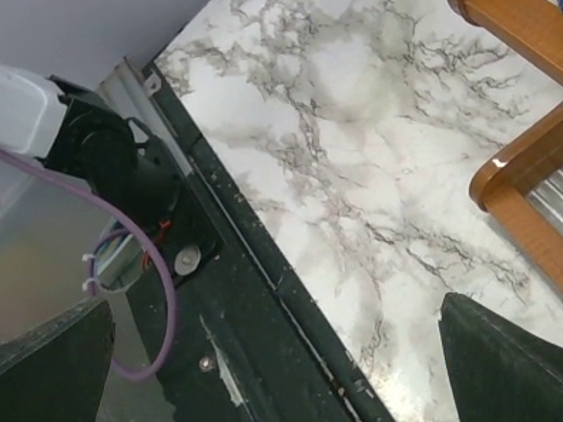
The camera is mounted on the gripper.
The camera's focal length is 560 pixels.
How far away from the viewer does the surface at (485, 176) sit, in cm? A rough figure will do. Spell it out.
Thirty-three centimetres.

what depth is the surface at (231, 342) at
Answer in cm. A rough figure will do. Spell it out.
Forty-four centimetres.

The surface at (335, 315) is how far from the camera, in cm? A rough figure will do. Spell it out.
Thirty-nine centimetres.

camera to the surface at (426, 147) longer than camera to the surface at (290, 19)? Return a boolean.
False

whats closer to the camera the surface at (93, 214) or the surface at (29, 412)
The surface at (29, 412).

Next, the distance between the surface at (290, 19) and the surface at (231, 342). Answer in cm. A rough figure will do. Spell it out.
Thirty-four centimetres.

